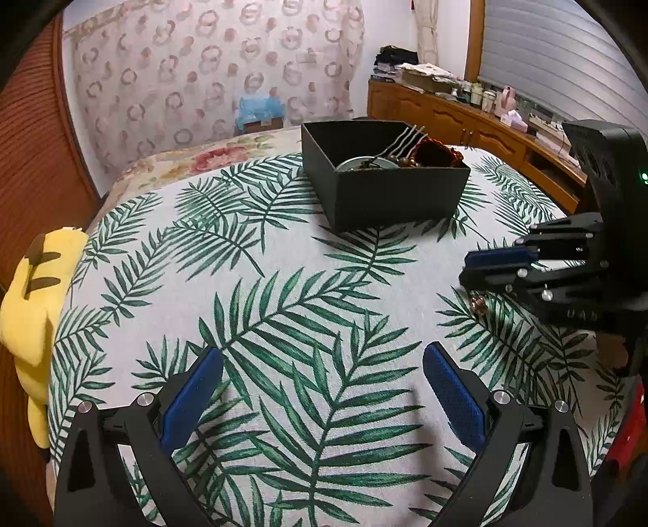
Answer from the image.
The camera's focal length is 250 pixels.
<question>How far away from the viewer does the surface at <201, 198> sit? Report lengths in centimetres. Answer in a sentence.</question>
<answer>The range from the camera to the surface at <201, 198> is 23.6 cm.</answer>
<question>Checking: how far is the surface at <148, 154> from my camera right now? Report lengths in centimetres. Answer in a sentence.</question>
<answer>The surface at <148, 154> appears at a camera distance of 144.4 cm.</answer>
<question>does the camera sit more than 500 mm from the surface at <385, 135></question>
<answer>no</answer>
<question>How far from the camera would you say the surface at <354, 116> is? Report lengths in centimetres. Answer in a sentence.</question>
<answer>The distance between the lens and the surface at <354, 116> is 194.1 cm.</answer>
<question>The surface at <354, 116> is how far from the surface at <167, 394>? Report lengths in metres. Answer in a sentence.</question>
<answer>From the surface at <167, 394> to the surface at <354, 116> it is 2.427 m.</answer>
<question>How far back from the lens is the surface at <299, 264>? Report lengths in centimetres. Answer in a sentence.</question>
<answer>The surface at <299, 264> is at a depth of 17.9 cm.</answer>
